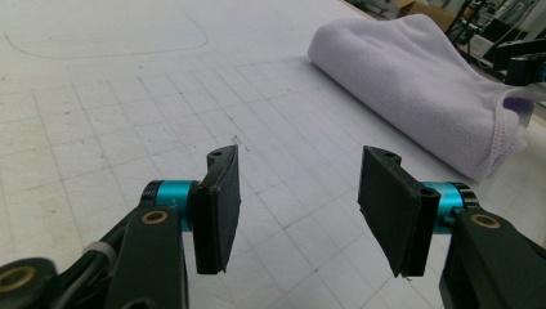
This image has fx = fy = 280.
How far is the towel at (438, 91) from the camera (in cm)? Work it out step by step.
True size ≈ 18.1 cm
Edges: (338, 21), (520, 149)
Size in pixels = √((520 − 338)² + (149 − 21)²) = 223 px
Distance from the camera = focal length × true size ÷ size in pixels = 280 × 18.1 ÷ 223 = 22.7 cm
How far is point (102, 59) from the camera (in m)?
0.198
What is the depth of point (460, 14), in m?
2.352
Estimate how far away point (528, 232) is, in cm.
19.6
